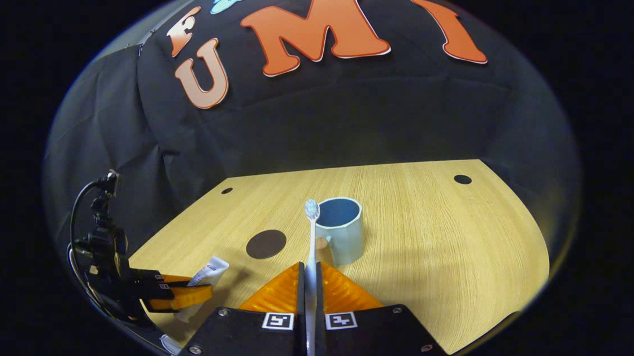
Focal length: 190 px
Distance between the spot at (x=357, y=269) and the spot at (x=395, y=126) please
In millimeters, please. approximately 434 mm
Where along the depth axis is the spot at (x=218, y=120), counting from the camera? In millimeters, please. approximately 599 mm
Could you work out the distance between the spot at (x=218, y=120) and the spot at (x=382, y=176)? In millimeters, please. approximately 627 mm
